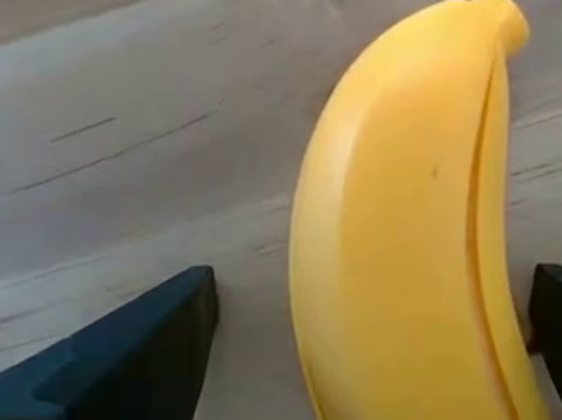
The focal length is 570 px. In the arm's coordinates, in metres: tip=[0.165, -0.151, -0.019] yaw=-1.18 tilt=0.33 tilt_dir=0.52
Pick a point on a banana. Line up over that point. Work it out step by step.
Banana: at (427, 401)
Where the gripper would land: (375, 290)
Offset right in the picture ≈ 0.007 m
Offset up in the picture ≈ -0.012 m
Picture right, in the arm's axes = (cos(yaw), sin(yaw)) = (cos(-1.18), sin(-1.18)) = (0.381, -0.925)
Picture up, in the arm's axes = (-sin(yaw), cos(yaw)) = (0.925, 0.381)
Move = offset right × picture right + offset up × picture up = 0.007 × (0.381, -0.925) + (-0.012) × (0.925, 0.381) = (-0.008, -0.011) m
Target = tip + move = (0.165, -0.151) + (-0.008, -0.011) = (0.157, -0.162) m
Length of the move = √((-0.008)² + (-0.011)²) = 0.014 m
Lined up before moving (within 0.02 m)? 0.014 < 0.02, so yes
